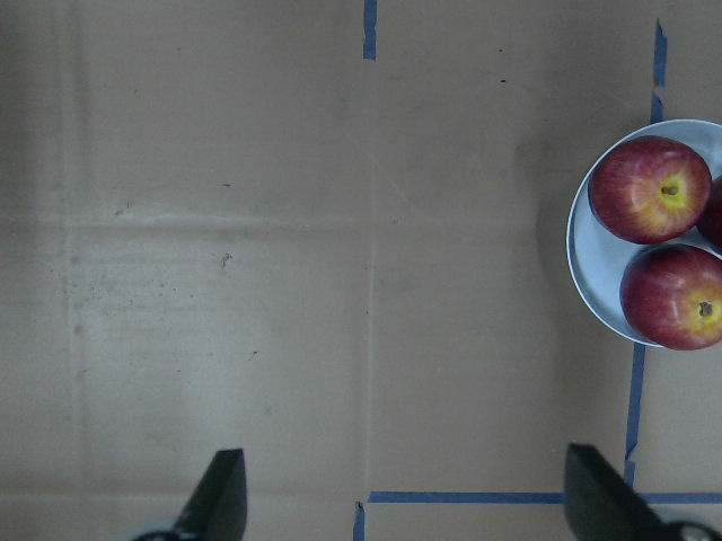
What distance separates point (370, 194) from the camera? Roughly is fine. 43 cm.
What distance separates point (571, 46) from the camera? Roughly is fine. 42 cm.
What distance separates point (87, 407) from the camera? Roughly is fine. 45 cm.
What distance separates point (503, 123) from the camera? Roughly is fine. 43 cm.
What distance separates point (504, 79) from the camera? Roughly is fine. 42 cm.
